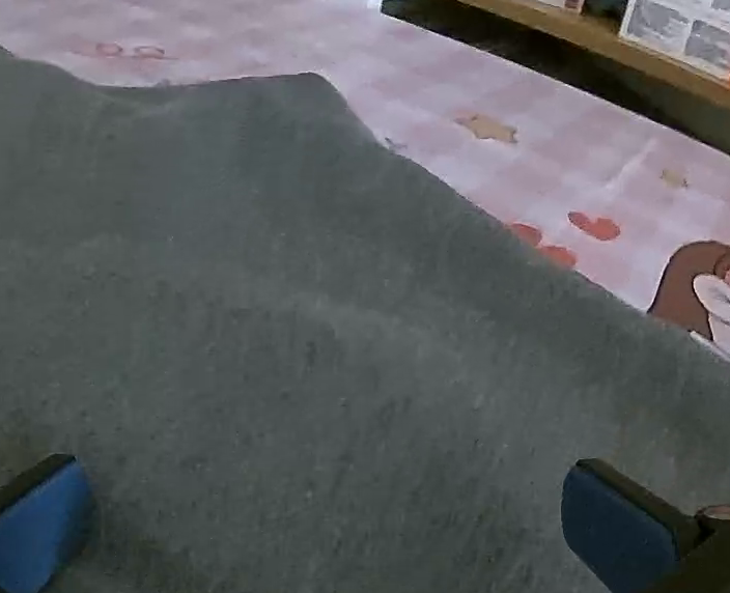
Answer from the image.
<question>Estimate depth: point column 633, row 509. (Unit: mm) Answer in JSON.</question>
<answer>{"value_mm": 103}</answer>
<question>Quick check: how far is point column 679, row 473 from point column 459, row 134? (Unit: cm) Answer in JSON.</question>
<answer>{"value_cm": 24.6}</answer>
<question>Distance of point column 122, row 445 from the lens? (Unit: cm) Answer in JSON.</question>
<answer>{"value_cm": 14.3}</answer>
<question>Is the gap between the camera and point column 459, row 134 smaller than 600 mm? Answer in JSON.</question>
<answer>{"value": true}</answer>
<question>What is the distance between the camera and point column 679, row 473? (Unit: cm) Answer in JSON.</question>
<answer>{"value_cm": 18.2}</answer>
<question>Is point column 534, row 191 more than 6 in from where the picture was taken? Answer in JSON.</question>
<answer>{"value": true}</answer>
